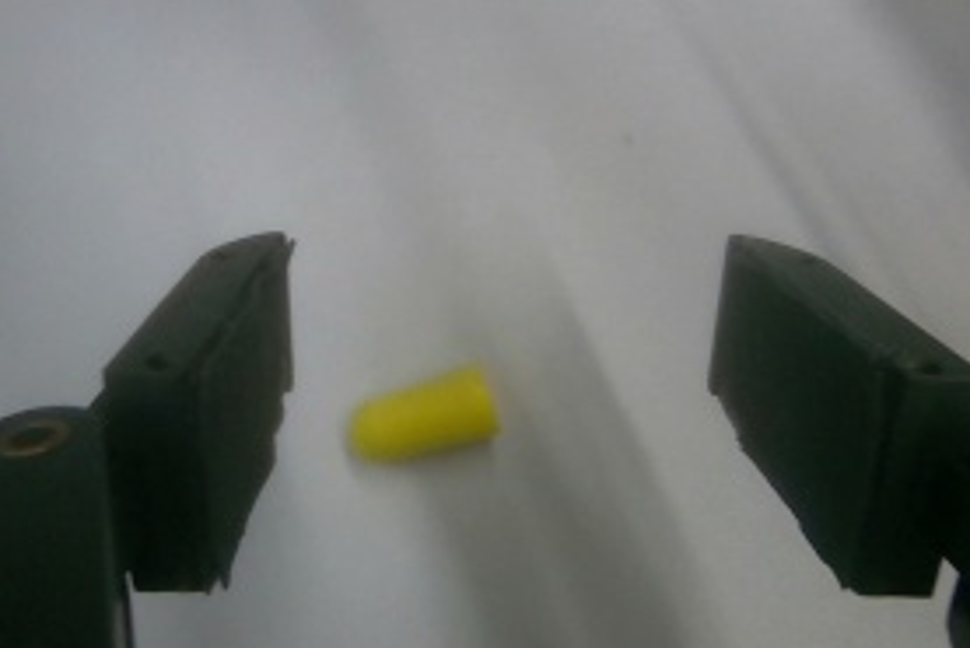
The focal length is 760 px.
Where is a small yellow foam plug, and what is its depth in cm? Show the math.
Position in the image: (425, 418)
Endpoints: (349, 435), (492, 400)
Apparent span = sqrt((492 - 349)^2 + (435 - 400)^2) = 147 px
Real span: about 2.4 cm
Depth = focal length * real span / apparent span = 760 * 2.4 / 147 = 12.4 cm
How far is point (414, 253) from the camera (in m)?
0.145
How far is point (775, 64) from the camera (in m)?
0.159
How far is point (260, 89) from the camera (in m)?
0.158
